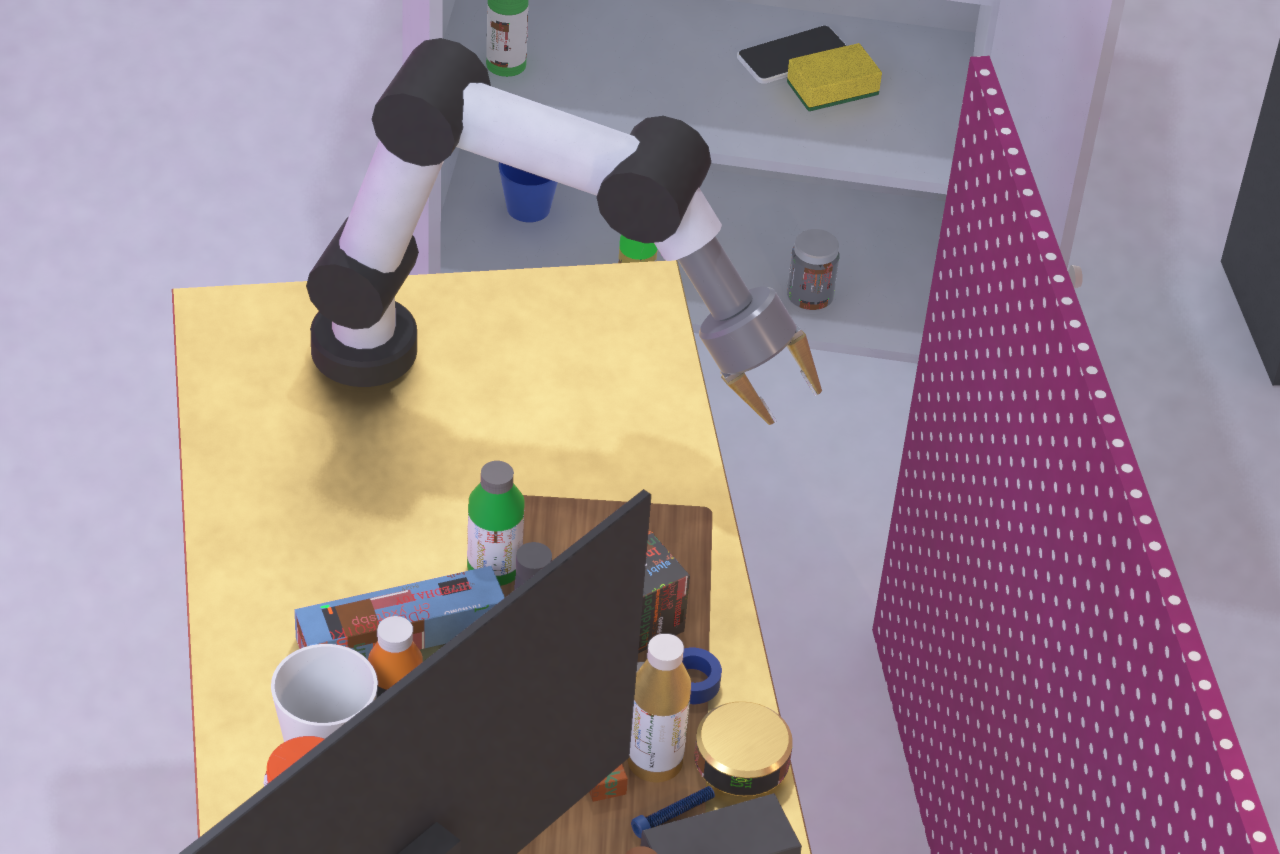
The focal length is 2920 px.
In reality, the can is 0.08 metres wide.
The estimated width of the bottle at (495, 522) is 0.05 metres.
